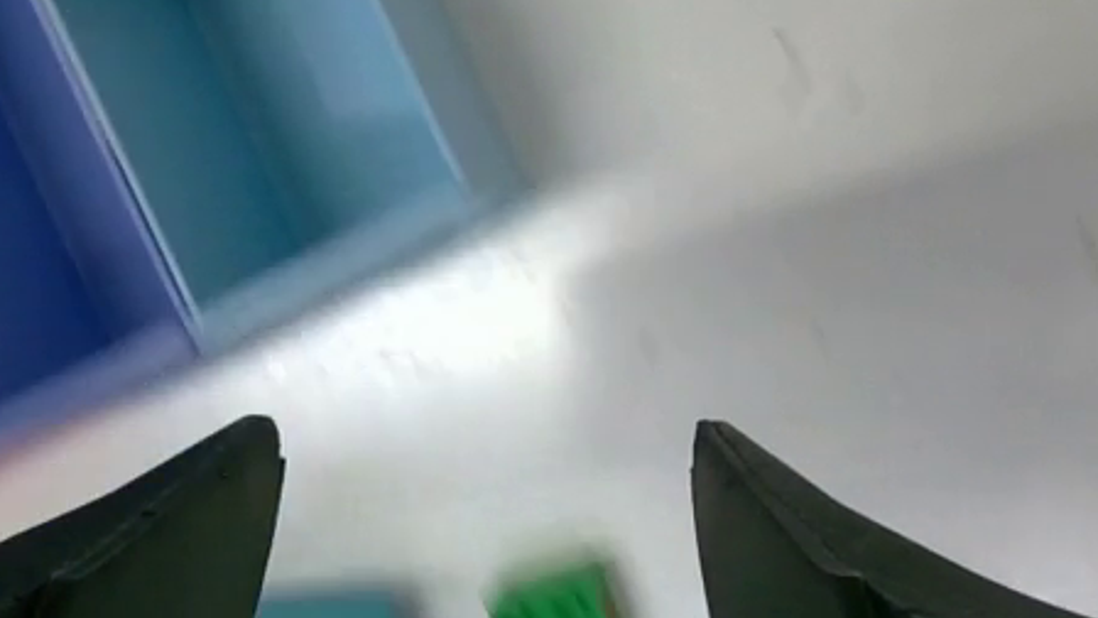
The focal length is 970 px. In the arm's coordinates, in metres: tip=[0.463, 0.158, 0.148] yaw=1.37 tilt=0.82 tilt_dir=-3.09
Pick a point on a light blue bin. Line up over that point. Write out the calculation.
Light blue bin: at (302, 57)
Going straight down, the gripper lands at: (620, 350)
Offset right in the picture ≈ -0.095 m
Offset up in the picture ≈ 0.084 m
Picture right, in the arm's axes = (cos(yaw), sin(yaw)) = (cos(1.37), sin(1.37)) = (0.199, 0.980)
Picture up, in the arm's axes = (-sin(yaw), cos(yaw)) = (-0.980, 0.199)
Move = offset right × picture right + offset up × picture up = -0.095 × (0.199, 0.980) + 0.084 × (-0.980, 0.199) = (-0.101, -0.076) m
Target = tip + move = (0.463, 0.158) + (-0.101, -0.076) = (0.362, 0.082) m
Length of the move = √((-0.101)² + (-0.076)²) = 0.126 m
Already lined up (within 0.02 m)? 0.126 ≥ 0.02, so no
